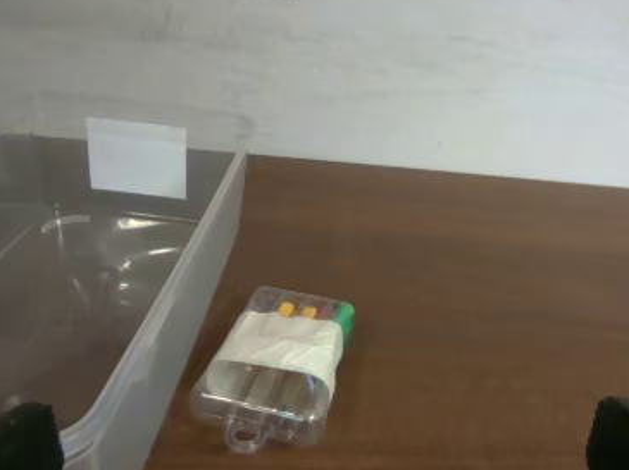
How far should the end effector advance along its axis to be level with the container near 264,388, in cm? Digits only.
18.0
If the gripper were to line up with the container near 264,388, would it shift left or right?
left
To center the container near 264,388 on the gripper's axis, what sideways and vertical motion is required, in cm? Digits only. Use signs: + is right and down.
-3.7, 15.1
